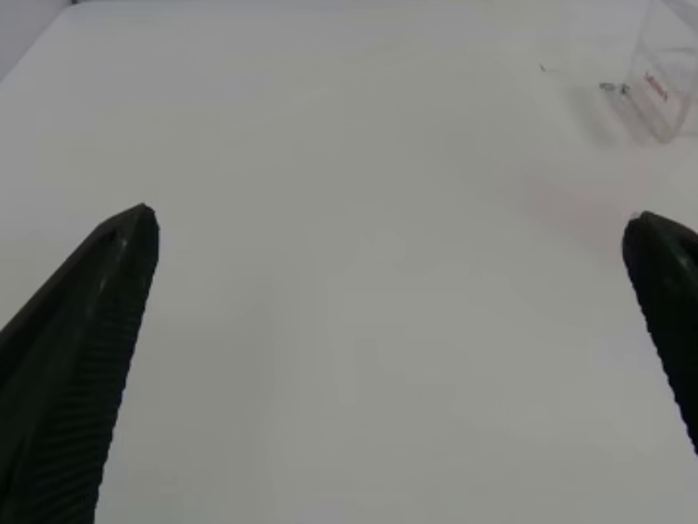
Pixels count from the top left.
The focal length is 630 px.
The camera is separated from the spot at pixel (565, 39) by 51.8 cm.
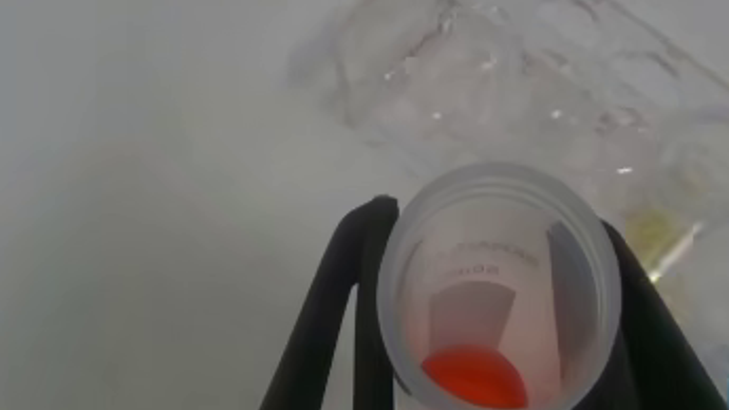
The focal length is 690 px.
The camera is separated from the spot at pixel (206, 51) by 34.7 cm.
